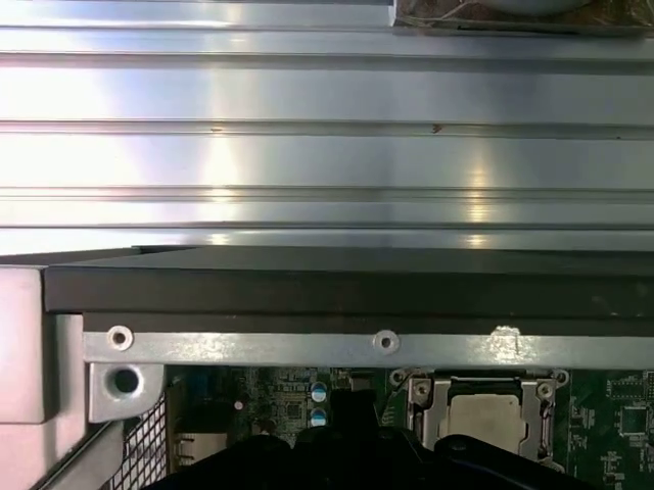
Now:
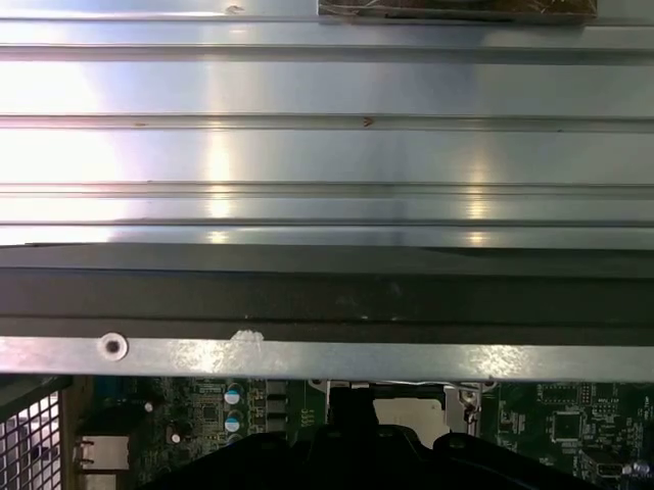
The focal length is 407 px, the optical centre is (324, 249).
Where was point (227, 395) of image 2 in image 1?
[314, 393]
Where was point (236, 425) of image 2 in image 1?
[323, 422]
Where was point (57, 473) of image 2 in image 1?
[164, 469]
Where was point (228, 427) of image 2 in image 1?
[314, 424]
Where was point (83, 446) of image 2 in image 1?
[183, 443]
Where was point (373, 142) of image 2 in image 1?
[444, 148]
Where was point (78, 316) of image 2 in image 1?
[356, 315]
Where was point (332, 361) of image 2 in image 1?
[577, 353]
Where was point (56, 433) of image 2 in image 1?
[163, 430]
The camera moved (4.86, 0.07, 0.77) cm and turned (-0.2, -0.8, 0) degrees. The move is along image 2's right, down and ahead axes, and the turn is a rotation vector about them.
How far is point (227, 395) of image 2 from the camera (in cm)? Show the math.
Same point in image 1: (314, 393)
Lens distortion: small
Without the rotation = (314, 393) rotated by (0.2, 0.8, 0) degrees = (320, 391)
Parallax in x = 320 - 227 = 93 px
Pixels from centre = 320 - 324 = -4 px
Depth = (focal length × move right - pixels from centre × move ahead) / parallax = (407 × 4.86 - (-4) × 0.77) / 93 = (1978.02 - (-3.08)) / 93 = 1981.1 / 93 = 21.3 cm
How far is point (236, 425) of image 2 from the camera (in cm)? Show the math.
Same point in image 1: (323, 422)
Lens distortion: small
Without the rotation = (323, 422) rotated by (0.2, 0.8, 0) degrees = (329, 420)
Parallax in x = 329 - 236 = 93 px
Pixels from centre = 329 - 324 = 5 px
Depth = (focal length × move right - pixels from centre × move ahead) / parallax = (407 × 4.86 - 5 × 0.77) / 93 = (1978.02 - 3.85) / 93 = 1974.17 / 93 = 21.2 cm
